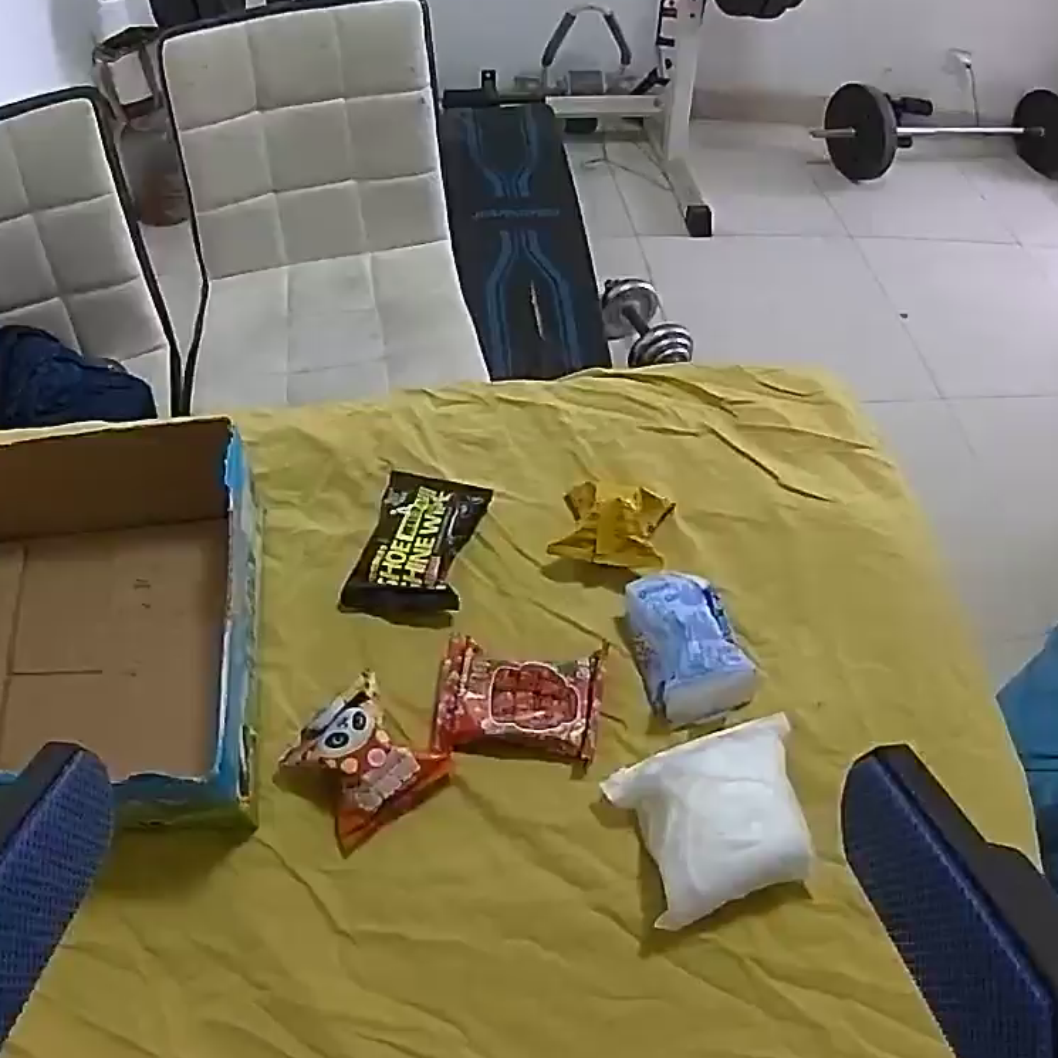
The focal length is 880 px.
To centre the pale blue pack seen at (689, 646) in a zoomed-in view, which direction should the image itself be dragged, right or left?

left

If the photo is flipped horizontally, on which side of the white pouch would the red snack pack seen at (523, 699) appear: left or right?

right

In a frame centered on the white pouch with image x pointing right, is the x coordinate of the red snack pack seen at (523, 699) positive or negative?

negative

In the camera image, which one lacks the other on its right side: the black wipes pack seen at (413, 541) or the pale blue pack seen at (689, 646)?

the pale blue pack

Working up from the photo's lower edge, would the panda snack pack seen at (365, 764) be met sooner than the yellow crumpled wrapper?

yes

